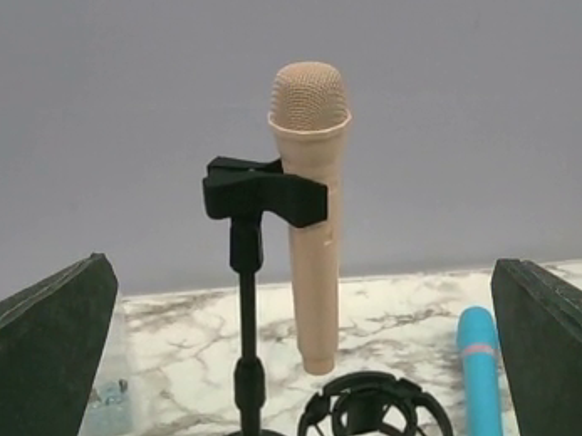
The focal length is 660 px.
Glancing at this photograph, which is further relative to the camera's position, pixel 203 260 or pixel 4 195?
pixel 203 260

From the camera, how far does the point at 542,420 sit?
11.3 centimetres

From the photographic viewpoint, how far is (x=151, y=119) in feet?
2.284

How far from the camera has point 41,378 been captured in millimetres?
118

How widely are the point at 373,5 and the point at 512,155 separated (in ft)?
0.852

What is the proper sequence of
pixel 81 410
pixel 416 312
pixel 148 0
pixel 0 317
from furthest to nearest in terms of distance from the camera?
1. pixel 416 312
2. pixel 148 0
3. pixel 81 410
4. pixel 0 317

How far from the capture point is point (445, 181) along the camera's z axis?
0.784 metres

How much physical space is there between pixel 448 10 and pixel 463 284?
0.343 metres

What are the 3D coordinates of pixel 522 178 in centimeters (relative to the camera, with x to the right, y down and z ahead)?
(28.8, -4.9, 79.7)

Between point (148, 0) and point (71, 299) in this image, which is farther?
point (148, 0)

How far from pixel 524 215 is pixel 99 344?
76.1 centimetres

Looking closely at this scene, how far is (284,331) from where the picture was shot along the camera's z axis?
0.752 meters

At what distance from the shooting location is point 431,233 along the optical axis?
2.702 feet

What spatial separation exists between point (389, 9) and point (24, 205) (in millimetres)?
443

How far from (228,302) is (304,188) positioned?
0.419 metres

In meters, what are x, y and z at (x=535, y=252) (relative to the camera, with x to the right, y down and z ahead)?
(0.329, 0.046, 0.863)

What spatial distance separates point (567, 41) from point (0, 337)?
2.391 ft

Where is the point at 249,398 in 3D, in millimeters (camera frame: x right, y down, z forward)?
(-31, 137, 509)

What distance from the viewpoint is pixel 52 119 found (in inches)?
26.83

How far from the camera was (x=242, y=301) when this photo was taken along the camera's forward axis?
0.468 m

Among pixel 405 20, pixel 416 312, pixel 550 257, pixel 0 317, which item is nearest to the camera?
pixel 0 317

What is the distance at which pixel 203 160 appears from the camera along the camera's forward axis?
28.65 inches
